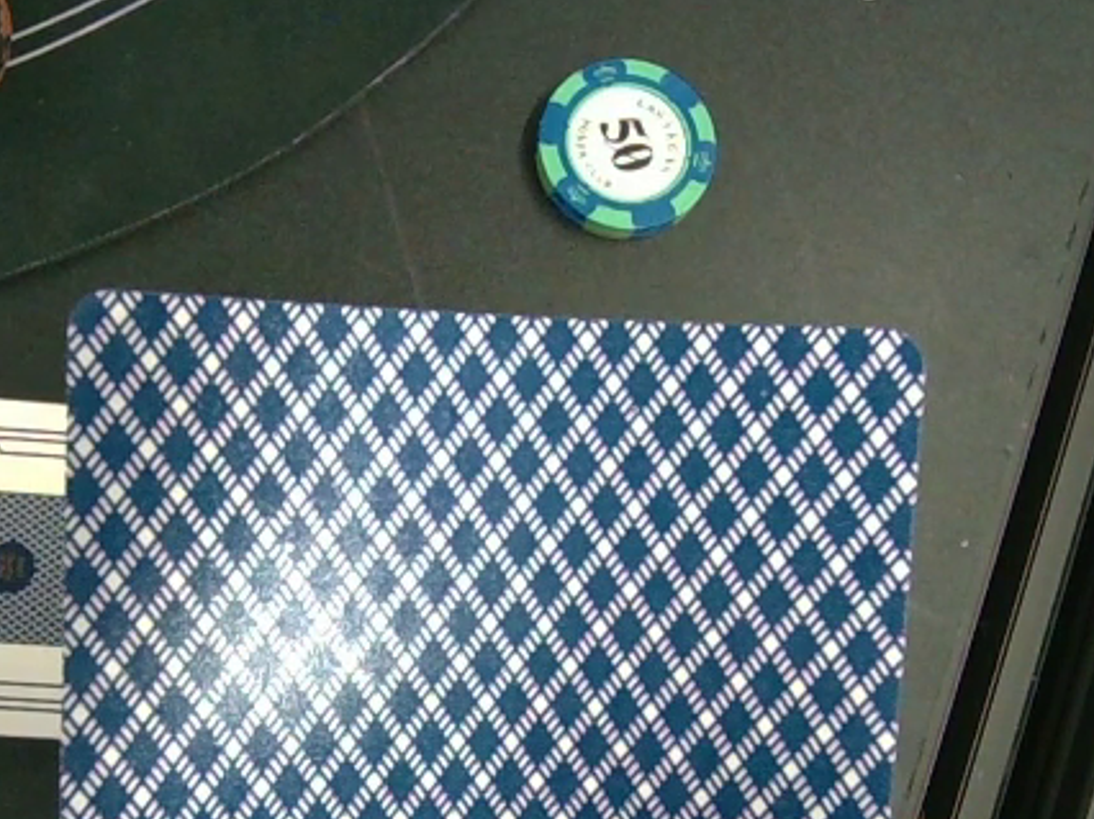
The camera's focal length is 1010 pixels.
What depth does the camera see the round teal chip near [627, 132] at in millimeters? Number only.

222

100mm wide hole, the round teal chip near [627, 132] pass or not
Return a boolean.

true

